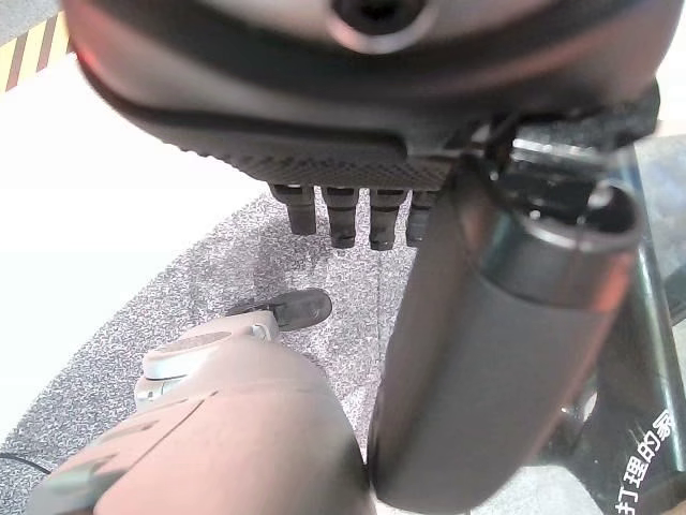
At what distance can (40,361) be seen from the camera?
52.1 centimetres

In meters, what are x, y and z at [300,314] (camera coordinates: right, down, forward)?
(-0.101, 0.082, 0.578)

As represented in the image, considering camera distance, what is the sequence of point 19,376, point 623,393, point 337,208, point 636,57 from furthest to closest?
point 19,376 → point 623,393 → point 337,208 → point 636,57

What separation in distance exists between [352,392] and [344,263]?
0.790 feet

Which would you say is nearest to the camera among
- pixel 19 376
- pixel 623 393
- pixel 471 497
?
pixel 471 497

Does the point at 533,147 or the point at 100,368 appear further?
the point at 100,368

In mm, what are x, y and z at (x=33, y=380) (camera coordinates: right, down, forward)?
(-517, 179, 516)

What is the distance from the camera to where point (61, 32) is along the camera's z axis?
58.6 centimetres

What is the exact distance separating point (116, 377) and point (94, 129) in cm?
42.6

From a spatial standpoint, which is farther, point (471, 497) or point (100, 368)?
point (100, 368)

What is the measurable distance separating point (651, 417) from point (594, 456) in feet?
0.238

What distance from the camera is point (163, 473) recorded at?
0.369ft

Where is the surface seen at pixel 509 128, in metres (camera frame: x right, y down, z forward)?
(0.026, -0.024, 0.055)

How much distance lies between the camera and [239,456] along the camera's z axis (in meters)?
0.118

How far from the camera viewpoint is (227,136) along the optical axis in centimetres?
6.2

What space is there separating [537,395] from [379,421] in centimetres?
4.2

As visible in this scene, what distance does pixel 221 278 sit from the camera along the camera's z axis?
585mm

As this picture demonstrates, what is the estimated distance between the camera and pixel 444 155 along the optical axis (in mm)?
63

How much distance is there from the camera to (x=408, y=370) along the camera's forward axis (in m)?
0.072

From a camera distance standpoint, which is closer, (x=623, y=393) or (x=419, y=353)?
(x=419, y=353)

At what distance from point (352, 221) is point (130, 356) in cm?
54.6

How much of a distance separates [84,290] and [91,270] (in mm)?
34

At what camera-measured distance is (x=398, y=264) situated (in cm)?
64.4
